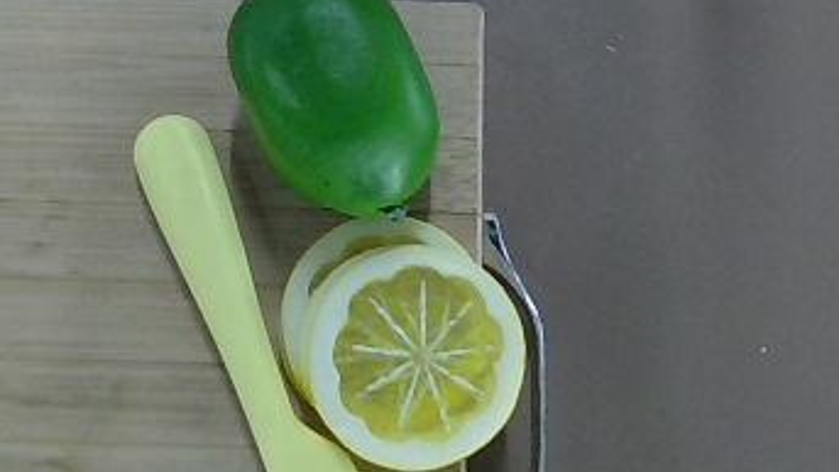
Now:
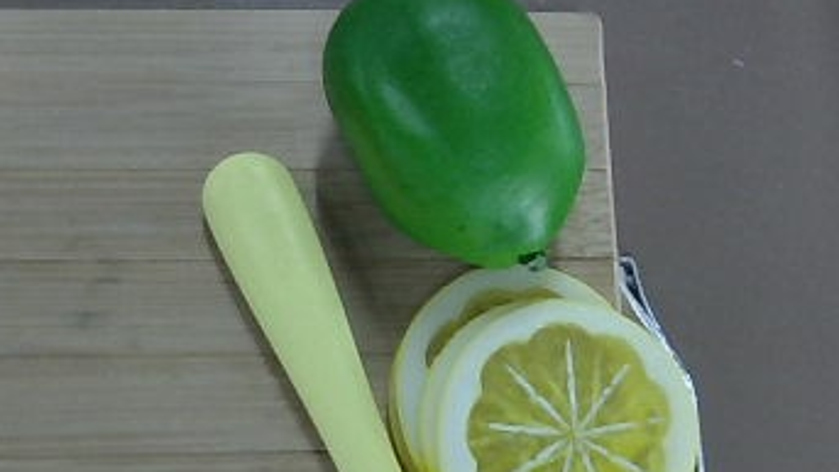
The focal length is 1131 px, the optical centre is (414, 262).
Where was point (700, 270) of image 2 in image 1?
[562, 227]
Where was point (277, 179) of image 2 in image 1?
[196, 138]
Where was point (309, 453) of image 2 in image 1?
[211, 365]
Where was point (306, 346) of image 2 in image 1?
[212, 277]
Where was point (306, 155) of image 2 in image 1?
[224, 118]
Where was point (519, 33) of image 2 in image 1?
[382, 23]
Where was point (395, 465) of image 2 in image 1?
[277, 377]
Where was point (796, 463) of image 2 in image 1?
[631, 393]
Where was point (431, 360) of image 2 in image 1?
[312, 292]
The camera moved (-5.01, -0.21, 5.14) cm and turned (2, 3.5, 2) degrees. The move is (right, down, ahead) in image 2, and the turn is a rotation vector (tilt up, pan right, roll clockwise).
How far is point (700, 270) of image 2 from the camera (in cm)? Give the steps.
In image 1: (562, 227)
Lens distortion: small
Without the rotation = (562, 227) rotated by (-2, -3.5, -2) degrees = (492, 263)
Disparity in x = 492 - 700 = -208 px
Pixels from centre = 492 - 414 = 78 px
Depth = (focal length * move right - pixels from centre * move ahead) / disparity = (1131 * (-5.01) - 78 * 5.14) / (-208) = (-5666.31 - 400.92) / (-208) = -6067.23 / (-208) = 29.2 cm
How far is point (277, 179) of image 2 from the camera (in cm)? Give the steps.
In image 1: (196, 138)
Lens distortion: small
Without the rotation = (196, 138) rotated by (-2, -3.5, -2) degrees = (121, 185)
Disparity in x = 121 - 277 = -156 px
Pixels from centre = 121 - 414 = -293 px
Depth = (focal length * move right - pixels from centre * move ahead) / disparity = (1131 * (-5.01) - (-293) * 5.14) / (-156) = (-5666.31 - (-1506.02)) / (-156) = -4160.29 / (-156) = 26.7 cm
